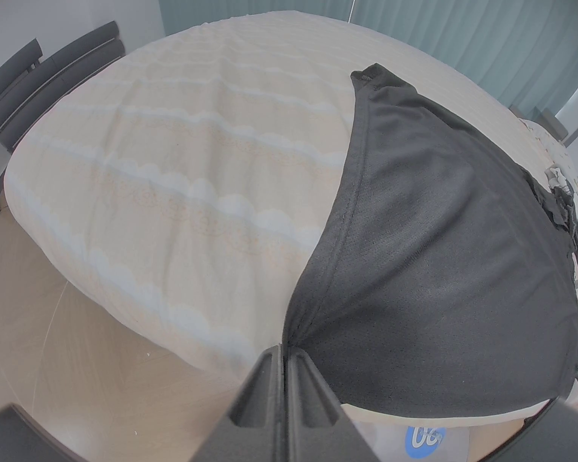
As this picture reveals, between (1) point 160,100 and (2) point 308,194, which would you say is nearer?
(2) point 308,194

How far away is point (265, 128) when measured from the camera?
0.168 meters

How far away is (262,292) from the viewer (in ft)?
0.342

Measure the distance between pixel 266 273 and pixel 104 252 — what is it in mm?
116

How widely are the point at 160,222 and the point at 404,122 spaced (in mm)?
268

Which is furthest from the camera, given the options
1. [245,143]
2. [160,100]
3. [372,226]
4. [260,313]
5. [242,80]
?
[242,80]

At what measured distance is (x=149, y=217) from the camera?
0.377 ft

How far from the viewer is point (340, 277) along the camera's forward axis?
0.353ft

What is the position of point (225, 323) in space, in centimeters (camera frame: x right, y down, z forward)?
(-3.5, 5.0, 9.7)

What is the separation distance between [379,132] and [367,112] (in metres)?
0.036

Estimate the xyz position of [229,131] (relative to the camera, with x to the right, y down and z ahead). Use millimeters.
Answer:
(-51, -88, 159)

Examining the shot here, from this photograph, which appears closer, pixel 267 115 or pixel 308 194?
pixel 308 194

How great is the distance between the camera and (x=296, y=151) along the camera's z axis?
157mm

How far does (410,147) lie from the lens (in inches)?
7.01

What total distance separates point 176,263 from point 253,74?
0.838ft

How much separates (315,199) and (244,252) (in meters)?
0.061

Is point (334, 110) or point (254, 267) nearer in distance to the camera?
point (254, 267)

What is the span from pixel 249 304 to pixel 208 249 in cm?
4.1

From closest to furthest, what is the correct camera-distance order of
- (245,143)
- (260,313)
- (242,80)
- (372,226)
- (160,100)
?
(260,313) → (372,226) → (245,143) → (160,100) → (242,80)

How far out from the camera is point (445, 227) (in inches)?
4.99

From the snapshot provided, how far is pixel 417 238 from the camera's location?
118 mm

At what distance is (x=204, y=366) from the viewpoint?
9.7 cm

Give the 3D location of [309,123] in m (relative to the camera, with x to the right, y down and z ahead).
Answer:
(0.020, -0.104, 0.178)
